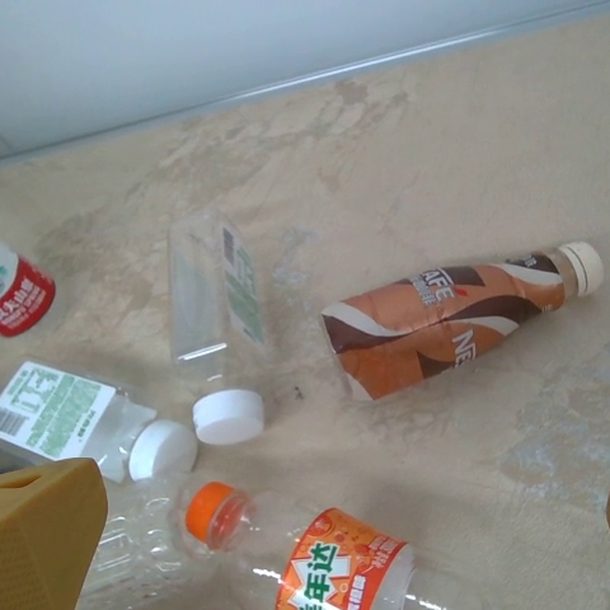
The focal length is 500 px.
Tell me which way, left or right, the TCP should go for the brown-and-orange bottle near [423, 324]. Right
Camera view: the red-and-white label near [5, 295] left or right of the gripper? Left
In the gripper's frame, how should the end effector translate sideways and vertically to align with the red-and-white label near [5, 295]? Left by 26.5 centimetres, then down by 9.2 centimetres
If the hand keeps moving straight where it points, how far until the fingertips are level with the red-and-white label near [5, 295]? About 26.5 centimetres
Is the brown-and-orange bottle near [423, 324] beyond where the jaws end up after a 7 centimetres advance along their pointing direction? Yep
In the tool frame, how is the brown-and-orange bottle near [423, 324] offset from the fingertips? Right by 3.5 centimetres, then down by 5.8 centimetres, then forward by 16.3 centimetres
